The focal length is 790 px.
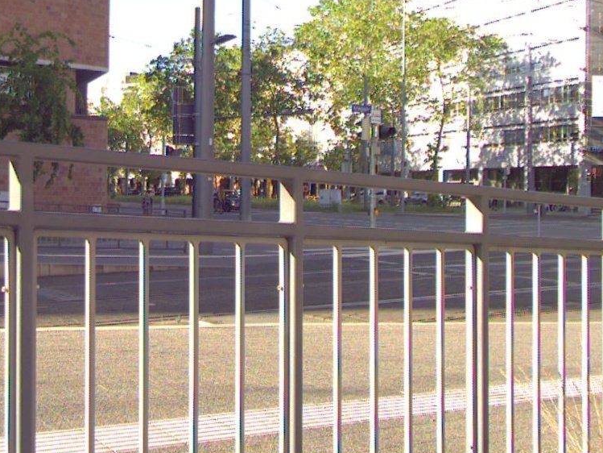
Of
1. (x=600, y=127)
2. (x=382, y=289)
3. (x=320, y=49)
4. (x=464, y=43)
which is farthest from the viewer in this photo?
(x=600, y=127)

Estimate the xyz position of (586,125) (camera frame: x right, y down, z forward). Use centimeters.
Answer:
(2318, -831, 7224)

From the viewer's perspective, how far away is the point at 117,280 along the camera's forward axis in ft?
36.8

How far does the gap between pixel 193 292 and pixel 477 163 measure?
2964 inches

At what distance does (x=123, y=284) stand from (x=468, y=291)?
462 centimetres

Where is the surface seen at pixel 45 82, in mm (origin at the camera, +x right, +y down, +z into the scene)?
(-8180, -4421, 24318)

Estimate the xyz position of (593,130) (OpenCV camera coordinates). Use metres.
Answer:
(23.24, -7.67, 70.81)

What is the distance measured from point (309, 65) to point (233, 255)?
159ft

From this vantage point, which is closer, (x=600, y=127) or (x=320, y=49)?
(x=320, y=49)

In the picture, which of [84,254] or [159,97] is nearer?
[84,254]

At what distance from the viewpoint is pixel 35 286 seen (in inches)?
400

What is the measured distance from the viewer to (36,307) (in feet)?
27.4

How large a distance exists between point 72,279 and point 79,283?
74 centimetres

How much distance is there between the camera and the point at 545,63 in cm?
7485

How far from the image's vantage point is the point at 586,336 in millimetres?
6774

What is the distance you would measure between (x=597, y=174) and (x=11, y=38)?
212 ft

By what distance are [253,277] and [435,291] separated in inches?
100

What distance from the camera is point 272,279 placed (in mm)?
12145

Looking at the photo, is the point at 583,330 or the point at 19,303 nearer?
the point at 583,330

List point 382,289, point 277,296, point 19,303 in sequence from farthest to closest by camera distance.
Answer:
point 382,289 → point 277,296 → point 19,303

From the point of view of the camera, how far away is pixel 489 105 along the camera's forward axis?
80925mm

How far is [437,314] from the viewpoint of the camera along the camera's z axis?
760cm

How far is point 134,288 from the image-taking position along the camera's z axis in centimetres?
1037
